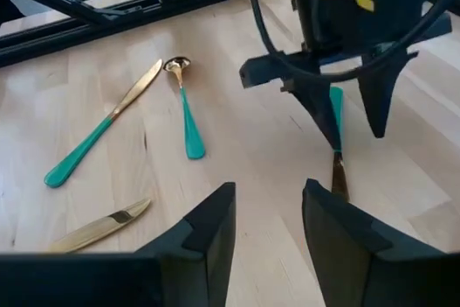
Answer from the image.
Question: If the gold blade at (141, 84) is dragged toward the green-handled knife at (56, 177), which side of the gold blade at (141, 84) leads, right or left?
Answer: Left

Question: Suppose the gold blade at (141, 84) is dragged straight away from the green-handled knife at (56, 177). Which way does it move in the camera's view, right or left?
Answer: Right

